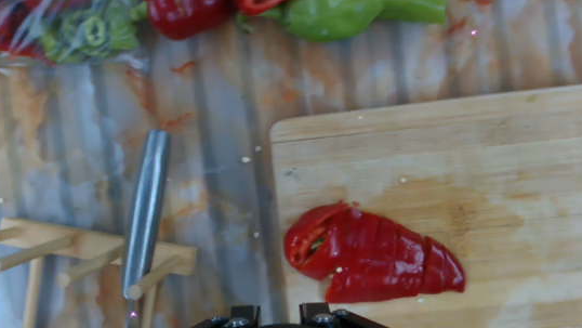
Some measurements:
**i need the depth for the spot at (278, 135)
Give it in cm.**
approximately 37.9 centimetres

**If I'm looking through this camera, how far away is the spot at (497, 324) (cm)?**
approximately 37.1 centimetres

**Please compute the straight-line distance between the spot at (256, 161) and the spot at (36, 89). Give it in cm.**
approximately 19.2 centimetres

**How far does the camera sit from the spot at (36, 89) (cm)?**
approximately 40.6 centimetres

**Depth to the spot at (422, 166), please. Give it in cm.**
approximately 37.4 centimetres

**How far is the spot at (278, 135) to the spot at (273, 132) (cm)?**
approximately 0.5 centimetres

